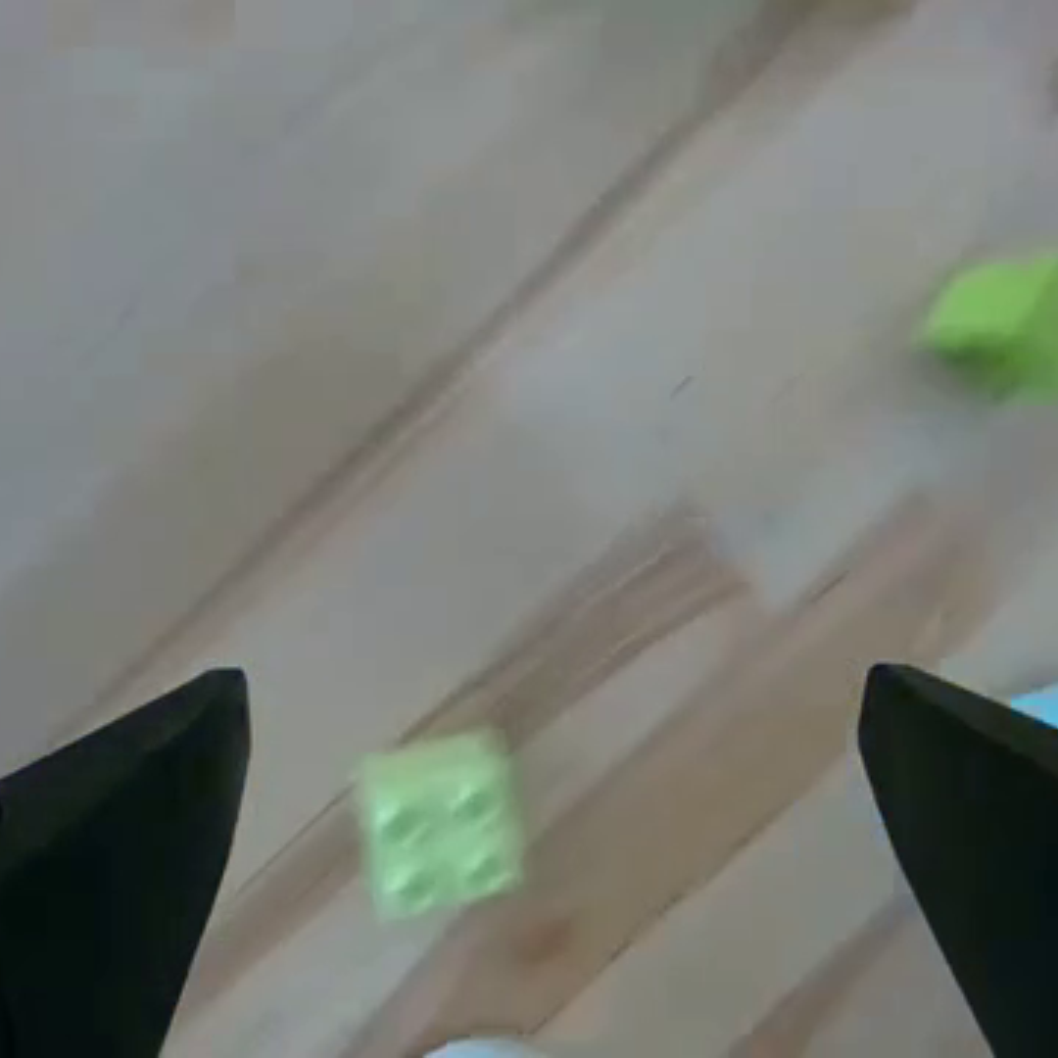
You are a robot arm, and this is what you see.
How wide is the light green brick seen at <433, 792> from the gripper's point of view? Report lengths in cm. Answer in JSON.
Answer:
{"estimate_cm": 3.4}
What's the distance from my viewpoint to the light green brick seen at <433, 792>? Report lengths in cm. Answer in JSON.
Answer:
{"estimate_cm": 20.7}
